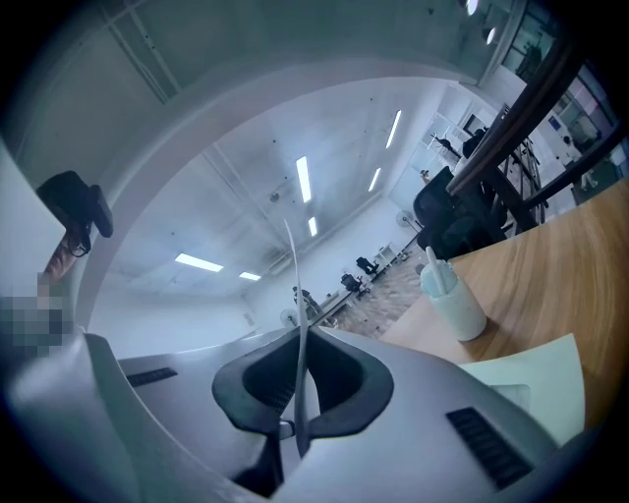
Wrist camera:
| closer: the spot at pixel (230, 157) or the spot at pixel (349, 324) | The spot at pixel (230, 157). |
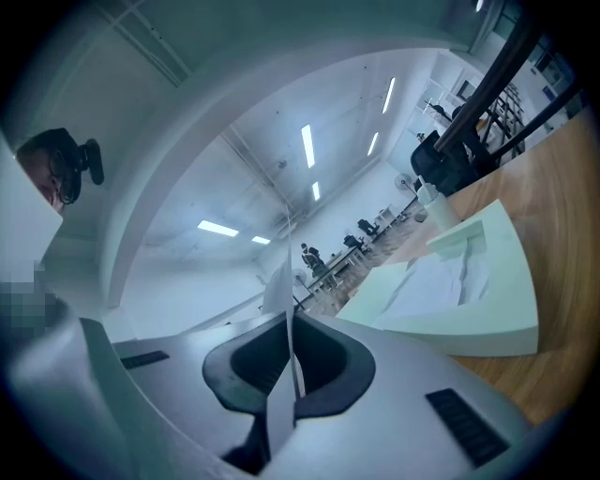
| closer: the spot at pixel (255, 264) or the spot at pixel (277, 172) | The spot at pixel (277, 172). |
